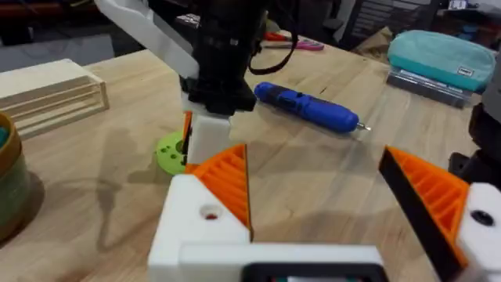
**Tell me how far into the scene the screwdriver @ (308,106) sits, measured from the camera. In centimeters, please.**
52 cm

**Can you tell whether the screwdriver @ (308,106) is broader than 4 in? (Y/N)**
N

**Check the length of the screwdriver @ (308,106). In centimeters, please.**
21 cm

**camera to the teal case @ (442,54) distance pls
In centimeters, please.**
72 cm

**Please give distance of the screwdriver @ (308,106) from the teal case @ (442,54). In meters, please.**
0.45 m

